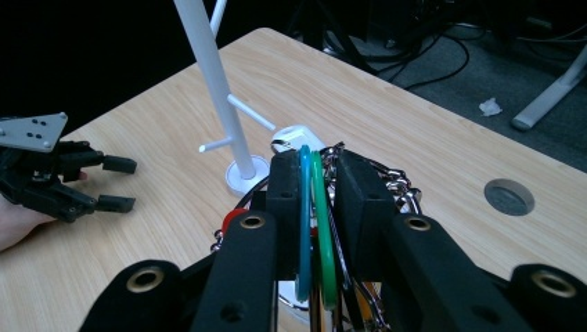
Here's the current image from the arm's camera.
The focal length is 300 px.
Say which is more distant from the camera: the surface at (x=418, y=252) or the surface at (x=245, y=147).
the surface at (x=245, y=147)

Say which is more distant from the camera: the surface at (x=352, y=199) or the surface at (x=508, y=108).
the surface at (x=508, y=108)

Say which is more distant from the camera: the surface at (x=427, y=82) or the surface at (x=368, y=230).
the surface at (x=427, y=82)

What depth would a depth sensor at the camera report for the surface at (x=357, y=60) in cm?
144.6 centimeters

